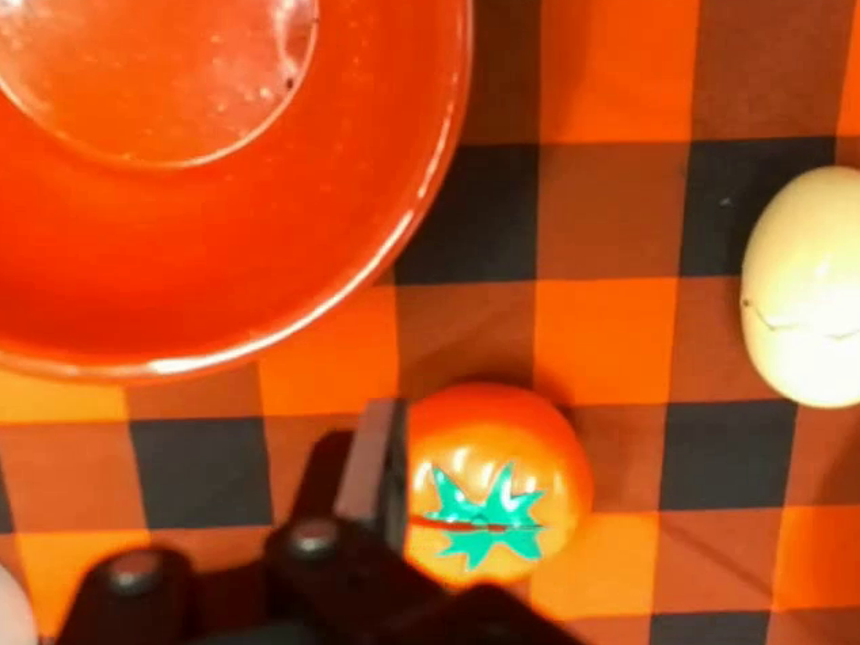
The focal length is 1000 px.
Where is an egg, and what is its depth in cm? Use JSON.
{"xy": [834, 258], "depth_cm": 25.0}
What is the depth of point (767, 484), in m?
0.312
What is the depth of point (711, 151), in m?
0.270
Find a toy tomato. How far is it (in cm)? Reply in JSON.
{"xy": [497, 455], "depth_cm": 26.6}
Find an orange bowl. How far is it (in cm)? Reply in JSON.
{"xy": [69, 59], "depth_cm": 25.7}
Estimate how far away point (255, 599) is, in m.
0.113
